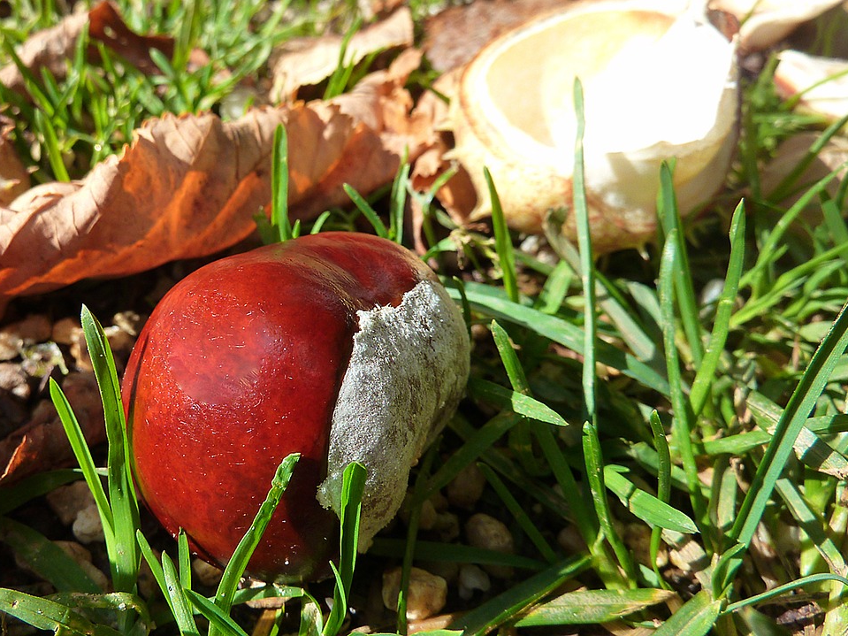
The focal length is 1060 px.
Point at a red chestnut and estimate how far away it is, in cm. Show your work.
Location: (291, 393)
Opposite edges: (155, 511), (430, 270)
Size in the image = √((430 - 155)² + (511 - 270)²) = 366 px
Physical size ≈ 3.3 cm
Depth = focal length · physical size / size in the image = 1060 · 3.3 / 366 = 9.6 cm
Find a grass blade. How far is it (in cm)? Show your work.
Location: (676, 373)
Opposite edges: (668, 233), (695, 516)
Size in the image = √((695 - 668)² + (516 - 233)²) = 284 px
Physical size ≈ 3.0 cm
Depth = focal length · physical size / size in the image = 1060 · 3.0 / 284 = 11.2 cm
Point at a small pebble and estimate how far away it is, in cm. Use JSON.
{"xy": [416, 592], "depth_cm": 10.7}
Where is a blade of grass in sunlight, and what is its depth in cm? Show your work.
Location: (589, 346)
Opposite edges: (572, 84), (610, 580)
Size in the image = √((610 - 572)² + (580 - 84)²) = 497 px
Physical size ≈ 5.4 cm
Depth = focal length · physical size / size in the image = 1060 · 5.4 / 497 = 11.5 cm
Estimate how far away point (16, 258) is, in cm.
11.6
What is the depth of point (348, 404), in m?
0.09
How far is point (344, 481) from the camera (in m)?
0.09
